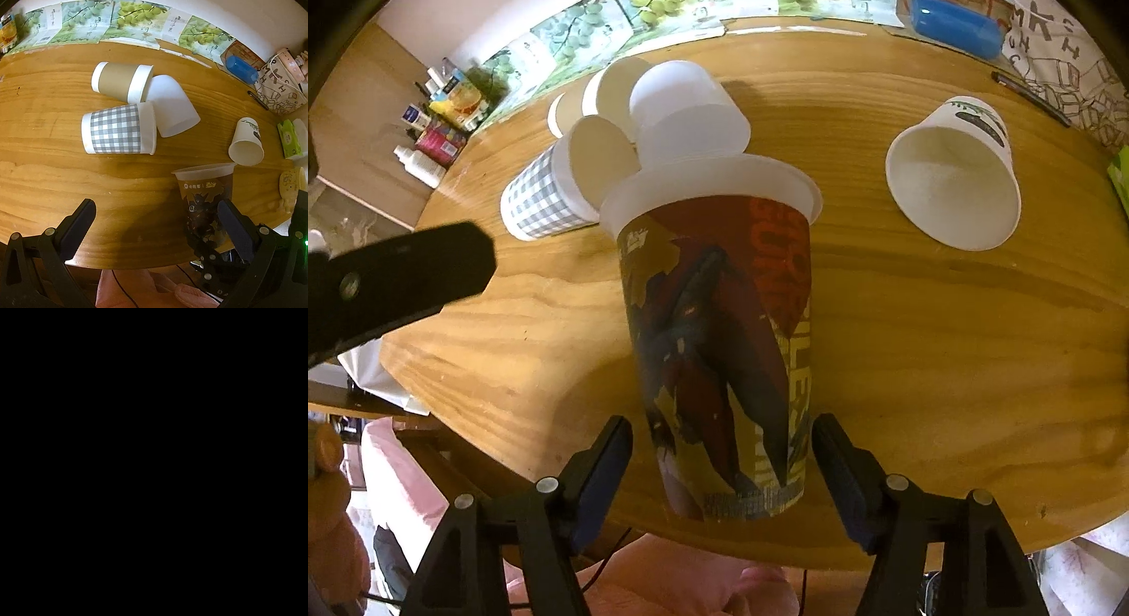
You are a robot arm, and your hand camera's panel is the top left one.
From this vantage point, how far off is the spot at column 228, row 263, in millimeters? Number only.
103
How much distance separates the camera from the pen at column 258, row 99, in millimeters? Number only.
369
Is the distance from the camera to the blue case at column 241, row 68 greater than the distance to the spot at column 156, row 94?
yes
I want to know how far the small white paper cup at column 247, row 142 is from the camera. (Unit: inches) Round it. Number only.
9
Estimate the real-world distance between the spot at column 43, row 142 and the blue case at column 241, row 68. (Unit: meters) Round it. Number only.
0.52
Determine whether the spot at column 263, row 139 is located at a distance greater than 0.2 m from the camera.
yes
